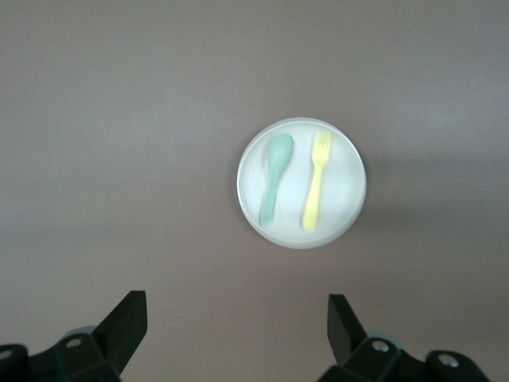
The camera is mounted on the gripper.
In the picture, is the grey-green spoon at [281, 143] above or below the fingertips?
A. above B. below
A.
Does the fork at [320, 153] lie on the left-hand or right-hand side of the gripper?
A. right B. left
A.
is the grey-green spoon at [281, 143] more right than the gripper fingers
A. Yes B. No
A.
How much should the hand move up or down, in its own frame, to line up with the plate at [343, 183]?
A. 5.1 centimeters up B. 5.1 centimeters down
A.
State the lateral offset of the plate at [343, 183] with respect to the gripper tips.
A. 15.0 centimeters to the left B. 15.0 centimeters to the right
B.
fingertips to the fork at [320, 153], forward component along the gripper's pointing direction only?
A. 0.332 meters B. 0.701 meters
A.
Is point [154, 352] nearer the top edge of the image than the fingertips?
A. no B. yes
A.
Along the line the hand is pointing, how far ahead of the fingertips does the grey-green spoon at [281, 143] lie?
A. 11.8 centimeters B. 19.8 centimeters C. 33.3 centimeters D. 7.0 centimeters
C.
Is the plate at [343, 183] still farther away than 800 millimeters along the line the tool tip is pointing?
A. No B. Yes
A.
